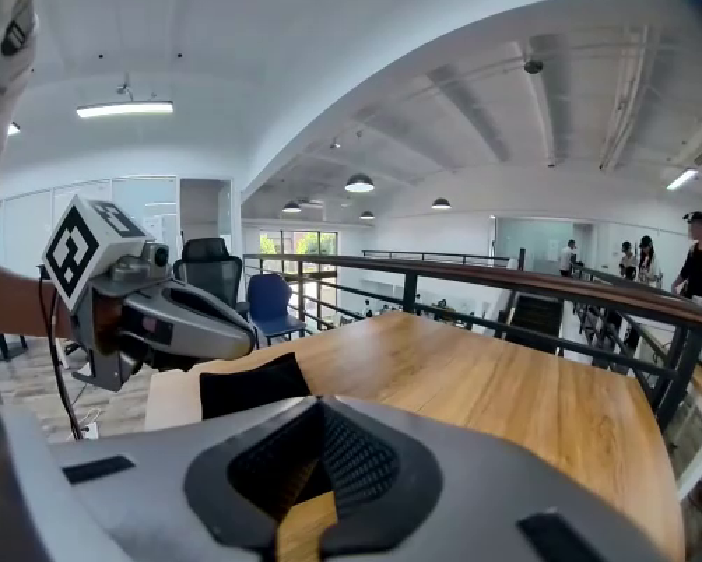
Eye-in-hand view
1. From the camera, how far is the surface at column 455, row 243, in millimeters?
Approx. 6133 mm
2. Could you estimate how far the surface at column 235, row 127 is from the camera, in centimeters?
Approx. 287.5 cm
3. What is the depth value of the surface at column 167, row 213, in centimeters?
Approx. 246.2 cm
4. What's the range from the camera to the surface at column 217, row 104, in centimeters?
Approx. 231.8 cm
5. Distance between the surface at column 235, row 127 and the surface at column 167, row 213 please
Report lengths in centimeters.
Approx. 187.3 cm
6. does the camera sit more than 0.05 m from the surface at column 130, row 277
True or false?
True
